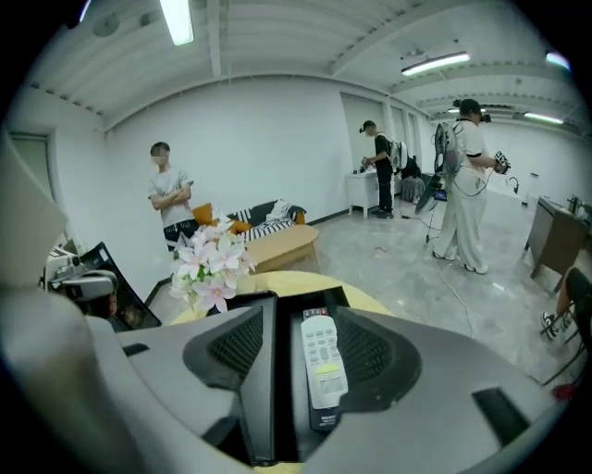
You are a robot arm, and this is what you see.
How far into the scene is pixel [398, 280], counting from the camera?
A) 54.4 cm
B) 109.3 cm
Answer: B
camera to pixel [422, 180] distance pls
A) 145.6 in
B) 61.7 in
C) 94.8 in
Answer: C
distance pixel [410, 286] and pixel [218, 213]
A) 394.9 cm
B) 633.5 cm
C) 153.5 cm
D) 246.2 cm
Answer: D
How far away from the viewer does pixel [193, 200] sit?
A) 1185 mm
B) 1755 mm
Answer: B
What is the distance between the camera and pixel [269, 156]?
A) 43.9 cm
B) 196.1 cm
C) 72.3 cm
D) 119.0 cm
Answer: B
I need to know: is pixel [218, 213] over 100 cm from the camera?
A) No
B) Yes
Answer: B
